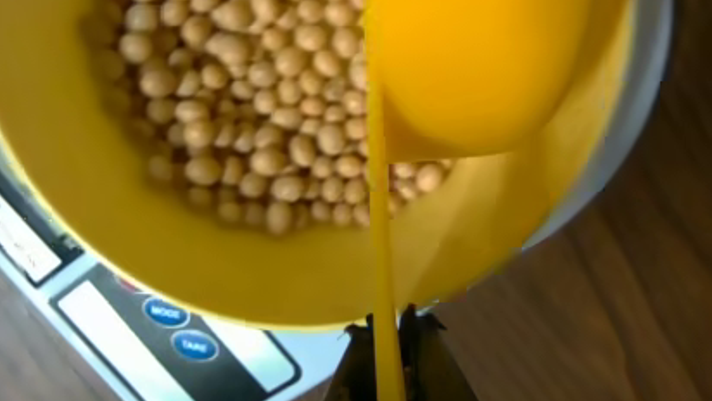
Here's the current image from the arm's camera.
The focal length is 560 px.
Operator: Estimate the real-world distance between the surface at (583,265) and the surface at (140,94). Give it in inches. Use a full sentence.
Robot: The actual distance between the surface at (583,265) and the surface at (140,94) is close to 6.1 inches.
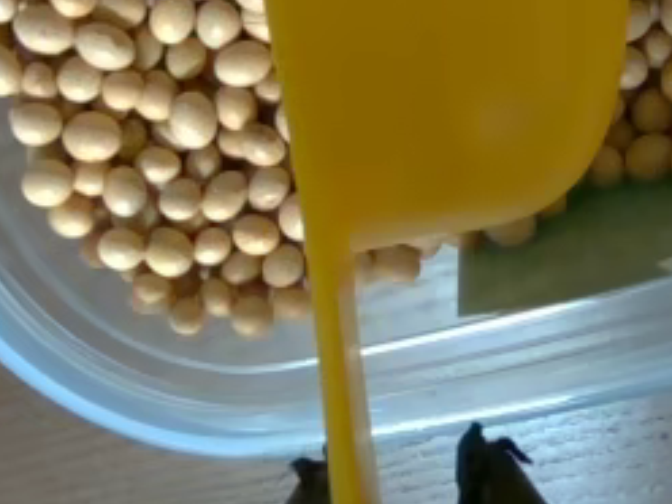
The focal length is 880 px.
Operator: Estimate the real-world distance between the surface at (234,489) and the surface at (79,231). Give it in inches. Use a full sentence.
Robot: The actual distance between the surface at (234,489) and the surface at (79,231) is close to 5.1 inches.
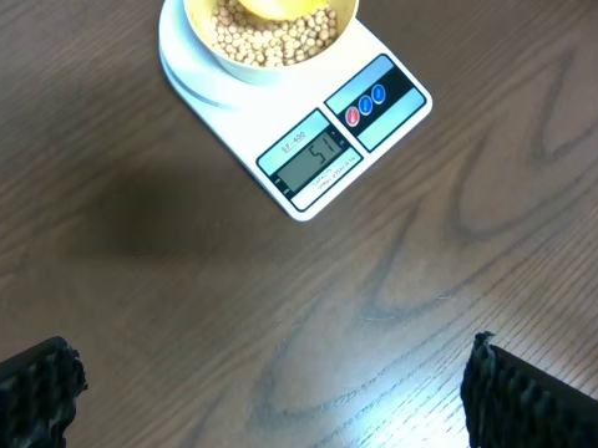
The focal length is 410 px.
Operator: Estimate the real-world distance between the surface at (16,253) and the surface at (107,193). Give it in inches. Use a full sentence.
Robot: The actual distance between the surface at (16,253) and the surface at (107,193) is close to 3.4 inches.
